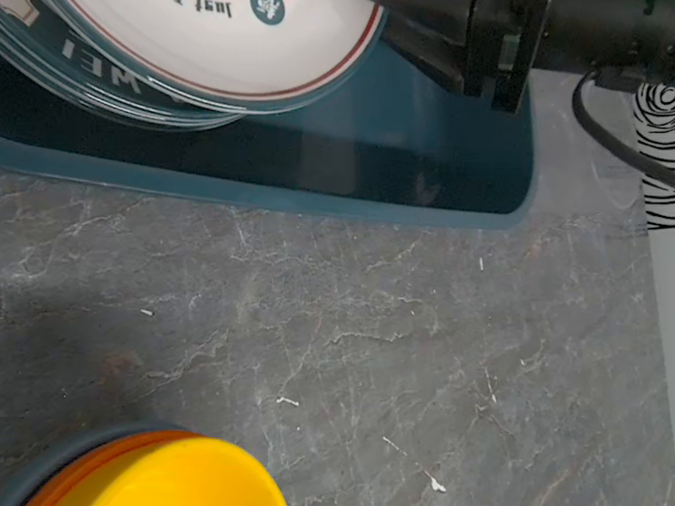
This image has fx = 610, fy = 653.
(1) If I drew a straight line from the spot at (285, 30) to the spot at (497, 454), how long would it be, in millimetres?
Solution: approx. 316 mm
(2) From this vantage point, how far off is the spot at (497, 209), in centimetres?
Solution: approx. 36.2 cm
